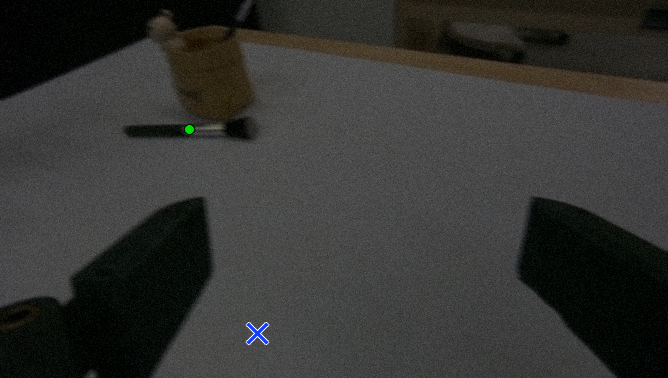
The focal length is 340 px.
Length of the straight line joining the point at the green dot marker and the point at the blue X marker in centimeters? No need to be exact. ~24cm.
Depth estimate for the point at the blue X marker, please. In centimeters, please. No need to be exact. ~20cm.
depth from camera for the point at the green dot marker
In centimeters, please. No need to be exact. ~35cm.
